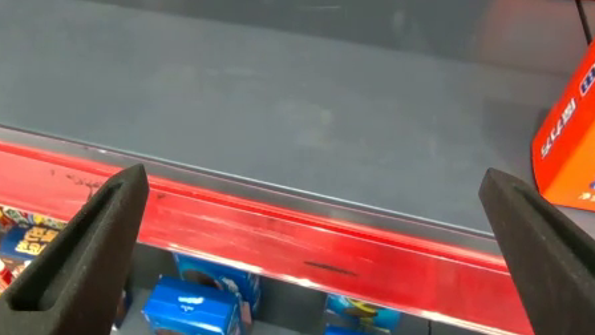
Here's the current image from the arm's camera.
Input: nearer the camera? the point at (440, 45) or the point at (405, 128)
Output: point at (405, 128)
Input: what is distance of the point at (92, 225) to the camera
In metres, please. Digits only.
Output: 0.094
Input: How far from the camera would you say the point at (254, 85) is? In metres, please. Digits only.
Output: 0.231
